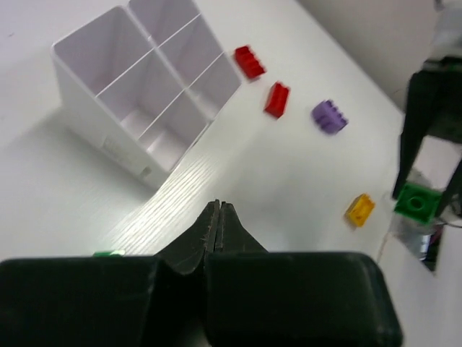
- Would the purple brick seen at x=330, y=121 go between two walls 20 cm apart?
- Yes.
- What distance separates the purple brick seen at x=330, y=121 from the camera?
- From the lens, the purple brick seen at x=330, y=121 is about 53.9 cm away.
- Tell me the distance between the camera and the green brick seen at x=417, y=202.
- Measured from the camera, the green brick seen at x=417, y=202 is 27.1 cm away.
